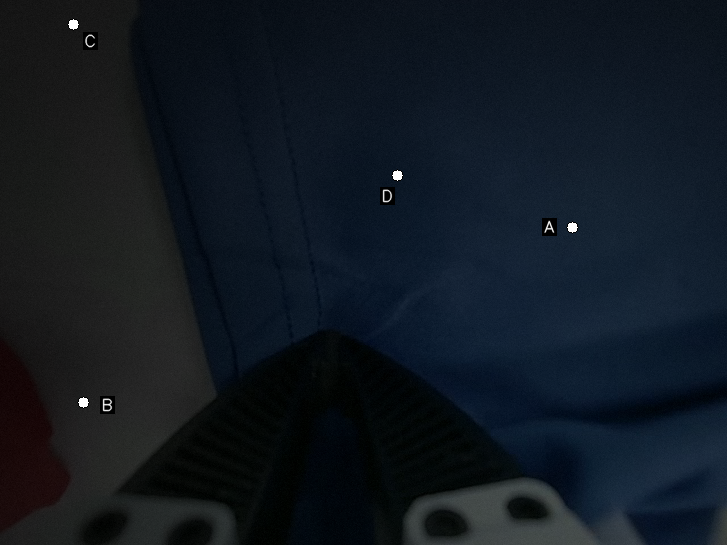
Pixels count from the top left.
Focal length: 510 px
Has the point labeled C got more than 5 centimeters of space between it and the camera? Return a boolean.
True
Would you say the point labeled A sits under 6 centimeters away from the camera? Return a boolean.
False
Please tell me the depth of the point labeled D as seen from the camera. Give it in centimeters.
10.9
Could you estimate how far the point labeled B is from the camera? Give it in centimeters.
12.7
